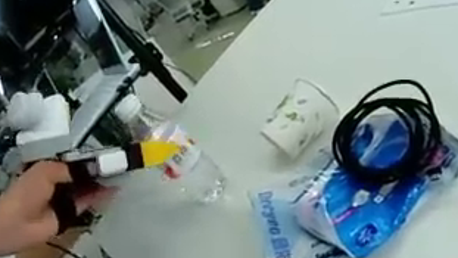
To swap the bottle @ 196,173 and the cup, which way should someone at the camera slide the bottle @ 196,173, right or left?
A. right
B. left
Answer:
A. right
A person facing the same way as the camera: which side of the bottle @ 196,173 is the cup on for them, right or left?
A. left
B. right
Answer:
B. right
